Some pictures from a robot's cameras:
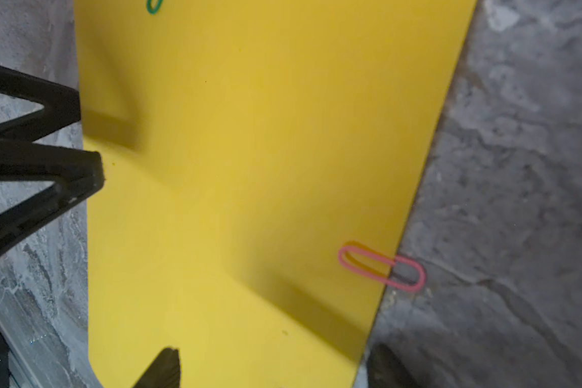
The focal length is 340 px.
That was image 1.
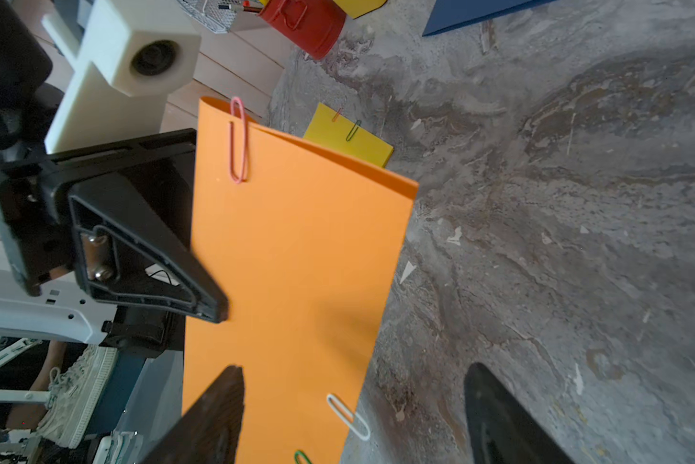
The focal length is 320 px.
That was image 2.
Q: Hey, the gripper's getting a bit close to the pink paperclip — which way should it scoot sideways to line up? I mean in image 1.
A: right
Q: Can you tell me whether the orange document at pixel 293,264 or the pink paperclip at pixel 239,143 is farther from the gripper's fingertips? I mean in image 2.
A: pink paperclip
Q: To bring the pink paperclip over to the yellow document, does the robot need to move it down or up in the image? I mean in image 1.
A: up
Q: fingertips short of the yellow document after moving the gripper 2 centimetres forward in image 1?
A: yes
